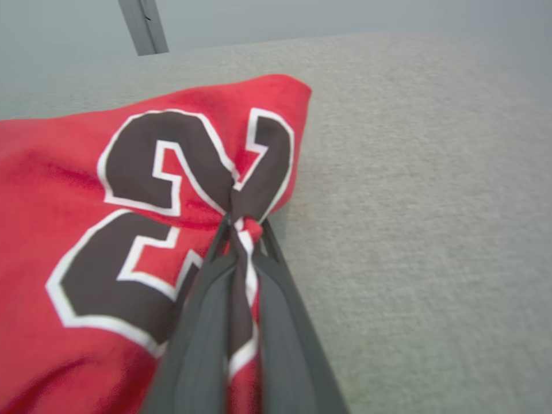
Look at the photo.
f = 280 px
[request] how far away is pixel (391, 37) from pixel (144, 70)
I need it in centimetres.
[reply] My estimate is 23.8 centimetres.
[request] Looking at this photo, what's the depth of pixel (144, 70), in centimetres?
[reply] 24.1 centimetres or so.
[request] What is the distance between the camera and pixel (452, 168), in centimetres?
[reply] Around 15.8 centimetres.
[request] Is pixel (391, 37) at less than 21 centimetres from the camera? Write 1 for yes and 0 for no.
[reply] 0
